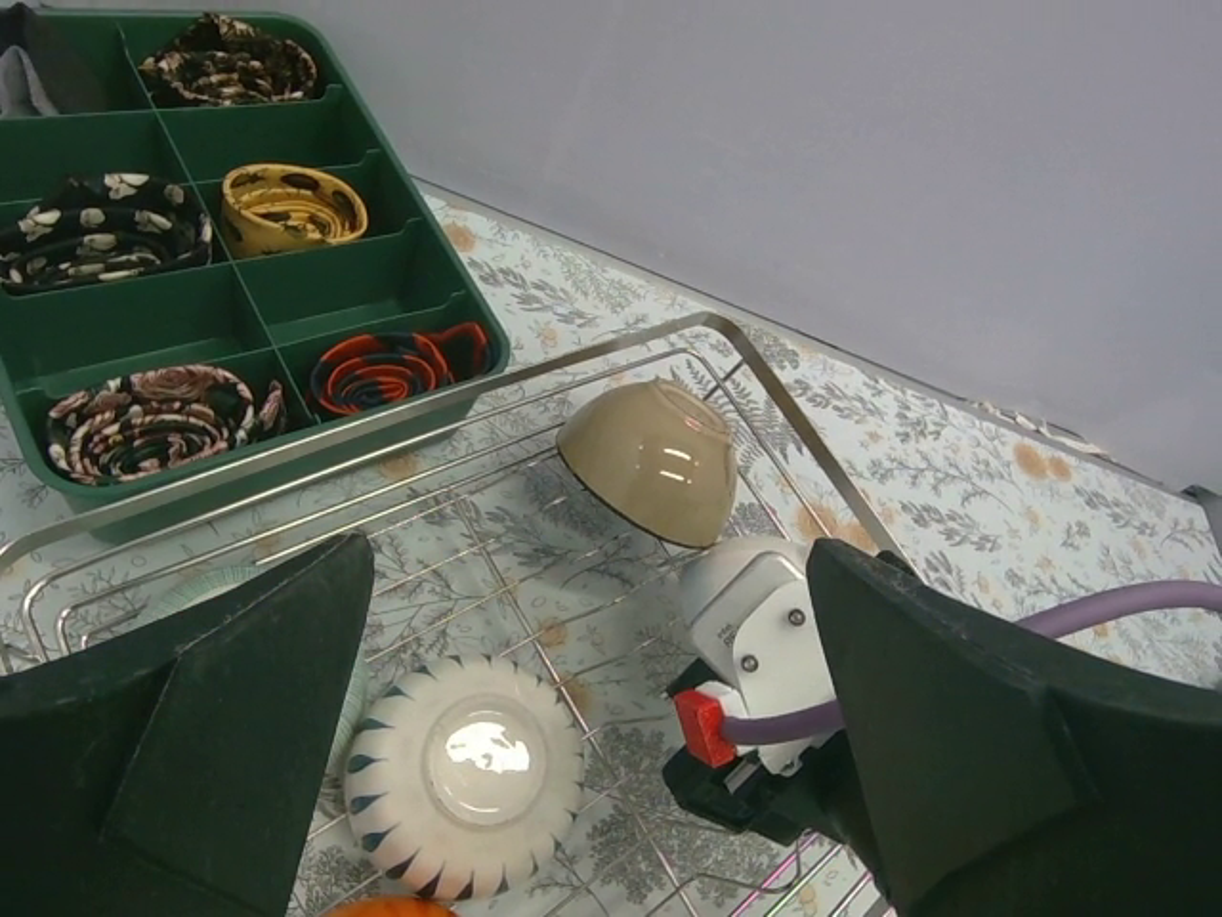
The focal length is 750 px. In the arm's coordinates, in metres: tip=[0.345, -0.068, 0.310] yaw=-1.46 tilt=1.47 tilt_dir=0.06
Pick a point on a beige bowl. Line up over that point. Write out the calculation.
Beige bowl: pixel (646, 444)
Going straight down, the gripper lands at: (385, 764)
Offset right in the picture ≈ 0.103 m
Offset up in the picture ≈ 0.161 m
Picture right, in the arm's axes = (cos(yaw), sin(yaw)) = (cos(-1.46), sin(-1.46)) = (0.111, -0.994)
Picture up, in the arm's axes = (-sin(yaw), cos(yaw)) = (0.994, 0.111)
Move = offset right · picture right + offset up · picture up = 0.103 · (0.111, -0.994) + 0.161 · (0.994, 0.111) = (0.171, -0.085) m
Goal = tip + move = (0.345, -0.068) + (0.171, -0.085) = (0.516, -0.153) m
Distance to move = √(0.171² + (-0.085)²) = 0.191 m
Already lined up (within 0.02 m)? 0.191 ≥ 0.02, so no
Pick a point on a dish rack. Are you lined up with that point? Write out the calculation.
Dish rack: pixel (503, 558)
Going straight down, the gripper lands at: (385, 764)
Offset right in the picture ≈ 0.062 m
Offset up in the picture ≈ 0.136 m
Picture right, in the arm's axes = (cos(yaw), sin(yaw)) = (cos(-1.46), sin(-1.46)) = (0.111, -0.994)
Picture up, in the arm's axes = (-sin(yaw), cos(yaw)) = (0.994, 0.111)
Move = offset right · picture right + offset up · picture up = 0.062 · (0.111, -0.994) + 0.136 · (0.994, 0.111) = (0.142, -0.047) m
Goal = tip + move = (0.345, -0.068) + (0.142, -0.047) = (0.487, -0.115) m
Distance to move = √(0.142² + (-0.047)²) = 0.150 m
Lined up (within 0.02 m)? 0.150 ≥ 0.02, so no
